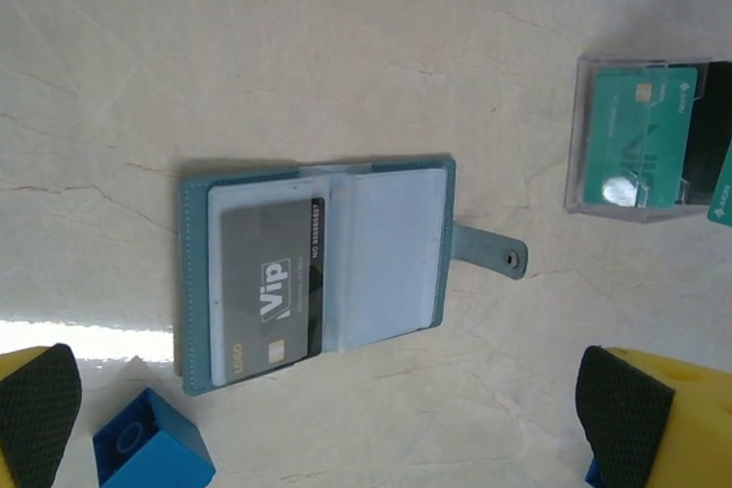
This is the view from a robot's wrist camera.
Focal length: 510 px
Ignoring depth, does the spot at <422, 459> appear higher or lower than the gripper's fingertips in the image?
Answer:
In the image, the spot at <422, 459> appears lower than the gripper's fingertips.
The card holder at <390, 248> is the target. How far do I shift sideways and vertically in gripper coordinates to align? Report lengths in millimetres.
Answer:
In the tool frame, pointing the fingers straight at the card holder at <390, 248> calls for a shift of 35 mm to the right and 79 mm down.
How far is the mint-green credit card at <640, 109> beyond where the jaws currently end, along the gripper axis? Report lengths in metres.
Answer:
Approx. 0.239 m.
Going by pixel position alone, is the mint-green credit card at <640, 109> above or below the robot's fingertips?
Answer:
The mint-green credit card at <640, 109> appears above the robot's fingertips in the photo.
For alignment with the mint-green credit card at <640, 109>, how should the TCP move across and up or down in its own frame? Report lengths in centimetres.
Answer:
Aligning the claw with the mint-green credit card at <640, 109> in gripper coordinates takes 20.1 cm to the right and 2.7 cm down.
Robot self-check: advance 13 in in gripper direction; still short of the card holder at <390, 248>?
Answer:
nope
